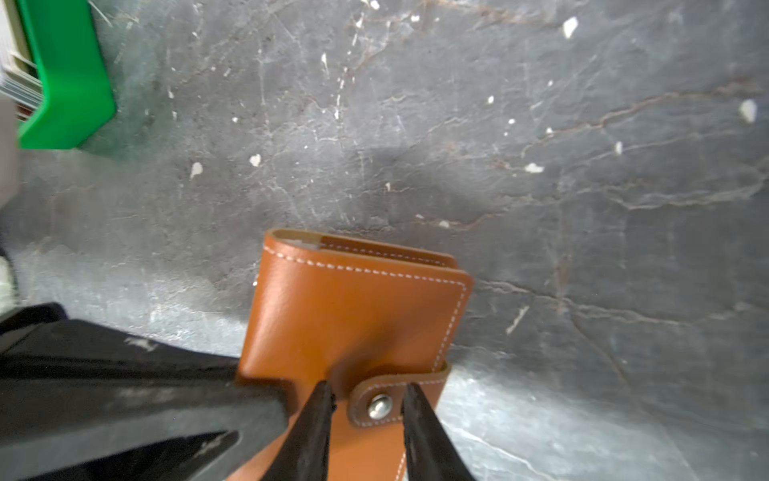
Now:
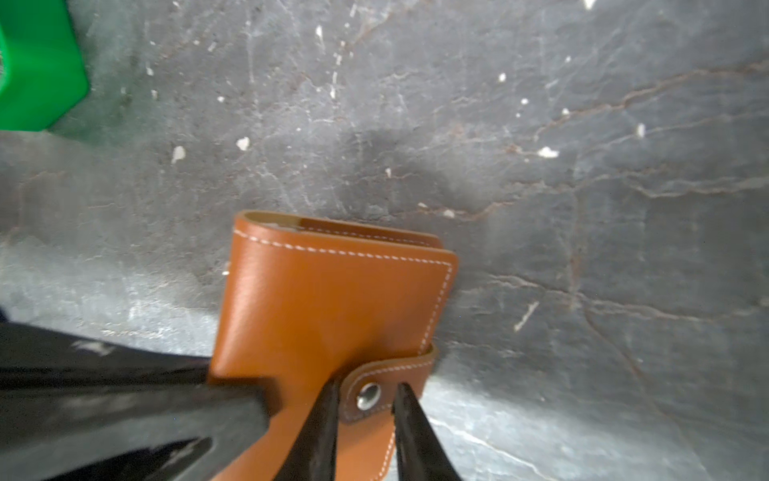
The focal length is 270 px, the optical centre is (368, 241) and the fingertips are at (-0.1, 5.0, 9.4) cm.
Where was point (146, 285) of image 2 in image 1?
[166, 290]
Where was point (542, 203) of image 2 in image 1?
[530, 214]
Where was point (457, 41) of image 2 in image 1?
[449, 67]
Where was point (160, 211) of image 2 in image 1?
[179, 221]
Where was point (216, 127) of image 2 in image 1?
[231, 145]
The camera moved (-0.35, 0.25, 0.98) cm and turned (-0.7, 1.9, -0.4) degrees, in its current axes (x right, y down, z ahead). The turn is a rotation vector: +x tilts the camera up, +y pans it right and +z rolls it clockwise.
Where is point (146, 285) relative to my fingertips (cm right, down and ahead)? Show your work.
Match in image 1: (166, 290)
Lens distortion: small
Corrected for the turn = (166, 290) rotated by (0.7, -1.9, 0.4) degrees = (152, 286)
Parallax in x = 152 - 146 = 6 px, too small to triangulate
Depth ~ 19.2 cm
Right of the camera ~ -15.8 cm
Down from the camera ~ 2.9 cm
From the fingertips = (right, down, depth) - fingertips = (-15.8, 2.9, 19.2) - (-0.1, 5.0, 9.4) = (-15.7, -2.1, 9.8) cm
Is that point where the fingertips would close? no
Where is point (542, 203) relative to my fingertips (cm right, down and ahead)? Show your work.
Match in image 1: (530, 214)
Lens distortion: small
Corrected for the turn = (530, 214) rotated by (0.7, -1.9, 0.4) degrees = (518, 212)
Parallax in x = 518 - 542 = -24 px
Pixels from centre = 518 - 368 = 150 px
Depth = (focal length * move right - pixels from centre * move ahead) / parallax = (270 * (-0.35) - 150 * 0.98) / (-24) = (-94.5 - 147) / (-24) = -241.5 / (-24) = 10.1 cm
Right of the camera = (x - centre x) * depth / focal length = (542 - 368) * 10.1 / 270 = 6.5 cm
Down from the camera = (y - centre y) * depth / focal length = (203 - 241) * 10.1 / 270 = -1.4 cm
From the fingertips = (right, down, depth) - fingertips = (6.5, -1.4, 10.1) - (-0.1, 5.0, 9.4) = (6.6, -6.4, 0.7) cm
Is that point where the fingertips would close? no
